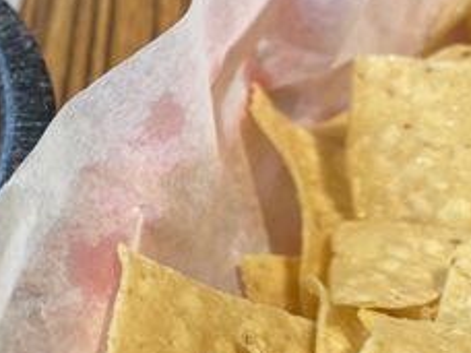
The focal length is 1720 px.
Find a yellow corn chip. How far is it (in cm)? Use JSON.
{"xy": [310, 180], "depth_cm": 33.0}
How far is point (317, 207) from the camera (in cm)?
33.0
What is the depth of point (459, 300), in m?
0.30
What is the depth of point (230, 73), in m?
0.33
